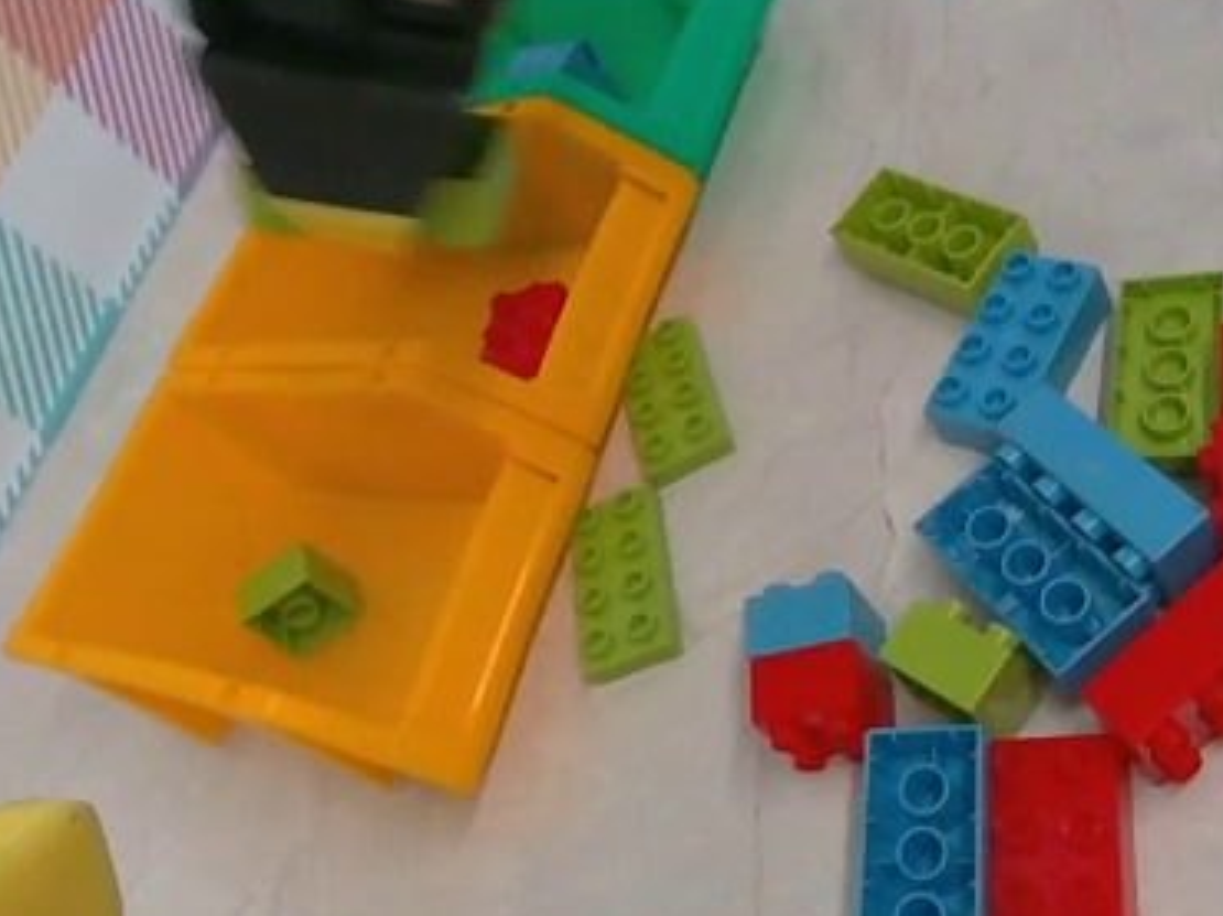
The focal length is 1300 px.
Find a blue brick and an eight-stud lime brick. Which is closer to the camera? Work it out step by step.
Blue brick: at (927, 775), depth: about 33.5 cm
Eight-stud lime brick: at (933, 243), depth: about 43.6 cm
Comparison: 33.5 < 43.6
Answer: blue brick
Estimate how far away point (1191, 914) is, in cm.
30.5
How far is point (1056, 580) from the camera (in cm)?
34.4
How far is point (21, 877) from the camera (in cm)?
8.2
